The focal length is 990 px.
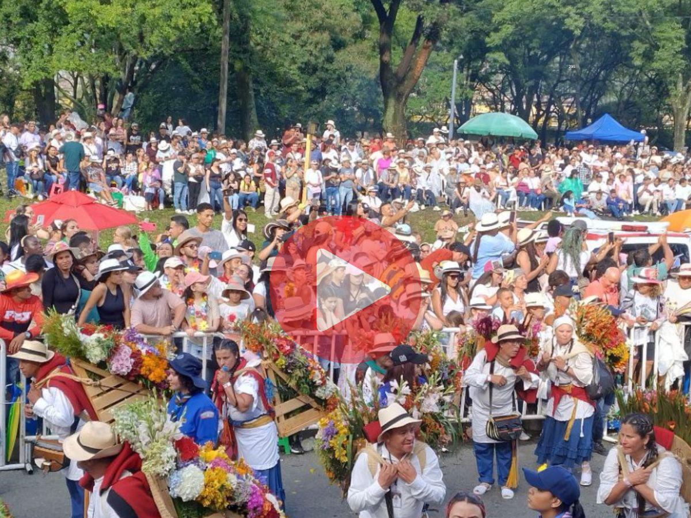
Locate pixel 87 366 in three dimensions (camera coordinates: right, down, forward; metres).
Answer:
(-1.81, 0.75, 6.95)

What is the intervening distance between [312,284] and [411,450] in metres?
3.68

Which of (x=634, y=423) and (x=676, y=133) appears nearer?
(x=634, y=423)

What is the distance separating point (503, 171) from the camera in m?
28.1

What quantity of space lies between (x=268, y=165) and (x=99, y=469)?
17.6m

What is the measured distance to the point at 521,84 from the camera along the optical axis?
4928cm

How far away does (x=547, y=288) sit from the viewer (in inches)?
468

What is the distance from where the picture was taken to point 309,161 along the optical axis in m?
22.4

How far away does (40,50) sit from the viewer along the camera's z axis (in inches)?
1065

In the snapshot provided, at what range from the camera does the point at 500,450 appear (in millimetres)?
8156

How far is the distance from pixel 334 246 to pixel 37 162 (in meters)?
12.7

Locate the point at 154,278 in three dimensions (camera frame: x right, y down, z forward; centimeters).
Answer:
(-168, 17, 870)

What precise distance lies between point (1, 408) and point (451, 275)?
4613 millimetres

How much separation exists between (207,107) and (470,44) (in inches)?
620

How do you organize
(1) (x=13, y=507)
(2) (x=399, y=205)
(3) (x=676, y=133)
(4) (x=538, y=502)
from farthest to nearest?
(3) (x=676, y=133) → (2) (x=399, y=205) → (1) (x=13, y=507) → (4) (x=538, y=502)

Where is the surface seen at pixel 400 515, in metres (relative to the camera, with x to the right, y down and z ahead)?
(0.32, 1.47, 5.67)

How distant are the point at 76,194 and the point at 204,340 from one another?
5.31 m

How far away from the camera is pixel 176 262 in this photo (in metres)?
9.67

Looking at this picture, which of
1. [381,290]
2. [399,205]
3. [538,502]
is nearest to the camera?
[538,502]

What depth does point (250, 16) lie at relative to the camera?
32.4 metres

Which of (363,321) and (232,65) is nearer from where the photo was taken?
(363,321)

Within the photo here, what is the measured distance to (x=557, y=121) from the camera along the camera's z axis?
5712 centimetres

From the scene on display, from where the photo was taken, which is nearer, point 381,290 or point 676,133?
point 381,290
